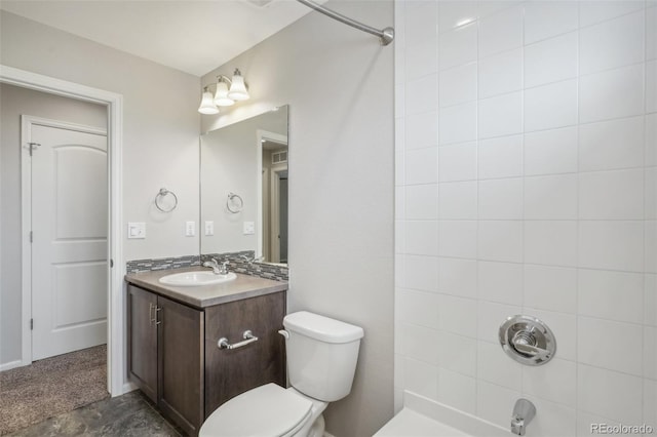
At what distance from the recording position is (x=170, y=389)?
1.91 m

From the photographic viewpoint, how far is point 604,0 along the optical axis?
102cm

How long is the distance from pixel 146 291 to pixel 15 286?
1.44 meters

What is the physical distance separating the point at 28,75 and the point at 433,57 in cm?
225

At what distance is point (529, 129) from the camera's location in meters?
1.15

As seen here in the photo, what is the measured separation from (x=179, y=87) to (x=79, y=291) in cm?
203

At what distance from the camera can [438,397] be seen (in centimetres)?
138

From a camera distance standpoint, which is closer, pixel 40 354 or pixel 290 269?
pixel 290 269

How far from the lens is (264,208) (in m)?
2.16

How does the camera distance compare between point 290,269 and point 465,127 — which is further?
point 290,269

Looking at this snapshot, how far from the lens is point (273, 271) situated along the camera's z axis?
2107mm

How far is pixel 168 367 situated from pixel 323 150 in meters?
1.50

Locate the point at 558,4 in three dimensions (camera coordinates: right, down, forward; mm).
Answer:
(746, -692, 1098)

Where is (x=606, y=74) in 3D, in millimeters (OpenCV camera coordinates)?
(834, -433, 1019)

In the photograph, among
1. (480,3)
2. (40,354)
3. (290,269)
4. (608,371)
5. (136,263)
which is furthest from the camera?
(40,354)

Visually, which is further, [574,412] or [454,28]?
[454,28]

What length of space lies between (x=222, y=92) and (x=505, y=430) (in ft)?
7.77

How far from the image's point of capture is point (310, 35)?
6.25 feet

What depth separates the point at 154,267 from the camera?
8.11ft

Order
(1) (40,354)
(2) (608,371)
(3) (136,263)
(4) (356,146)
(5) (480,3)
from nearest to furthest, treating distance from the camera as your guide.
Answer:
(2) (608,371) → (5) (480,3) → (4) (356,146) → (3) (136,263) → (1) (40,354)

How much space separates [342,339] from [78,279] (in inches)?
108

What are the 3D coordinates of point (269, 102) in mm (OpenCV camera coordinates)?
(-374, -738, 2150)

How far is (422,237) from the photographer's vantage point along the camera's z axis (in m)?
1.43
